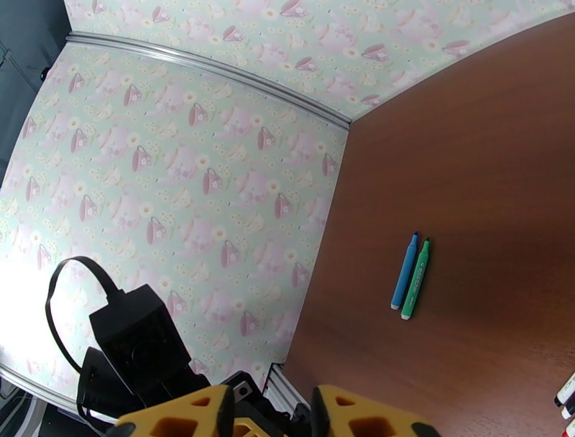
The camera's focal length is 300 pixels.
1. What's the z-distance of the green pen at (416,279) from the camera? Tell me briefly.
That's 39.9 cm.
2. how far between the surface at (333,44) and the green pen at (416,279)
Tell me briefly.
Best guess: 51.1 cm.
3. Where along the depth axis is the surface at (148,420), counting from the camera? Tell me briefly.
Roughly 6.2 cm from the viewpoint.
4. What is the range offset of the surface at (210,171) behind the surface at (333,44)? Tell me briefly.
About 19.7 cm further away.
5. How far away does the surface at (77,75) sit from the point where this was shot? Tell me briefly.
Depth: 60.7 cm.
